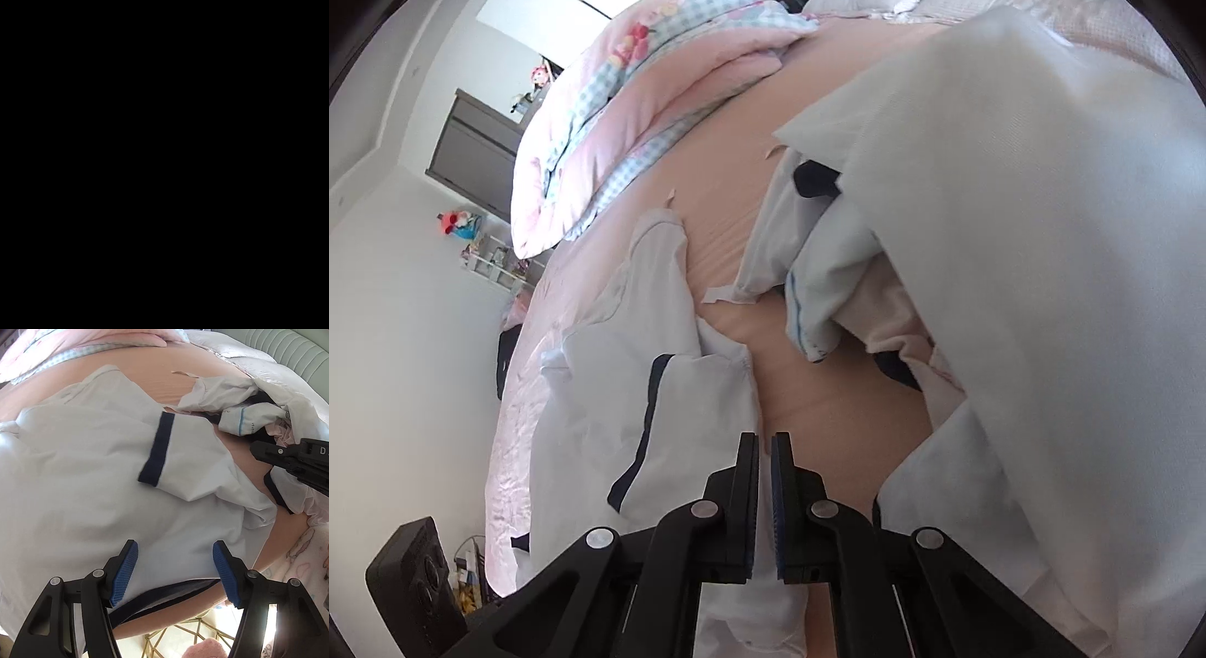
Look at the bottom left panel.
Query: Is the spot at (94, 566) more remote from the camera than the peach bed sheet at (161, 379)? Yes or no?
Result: No
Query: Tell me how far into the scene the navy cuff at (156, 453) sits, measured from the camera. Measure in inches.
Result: 6.2 in
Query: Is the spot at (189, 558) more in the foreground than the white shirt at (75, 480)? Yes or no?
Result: Yes
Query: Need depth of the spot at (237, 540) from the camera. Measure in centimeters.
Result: 13.3 cm
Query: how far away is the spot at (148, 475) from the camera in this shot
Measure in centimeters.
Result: 14.1 cm
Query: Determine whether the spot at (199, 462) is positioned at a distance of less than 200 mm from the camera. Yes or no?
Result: Yes
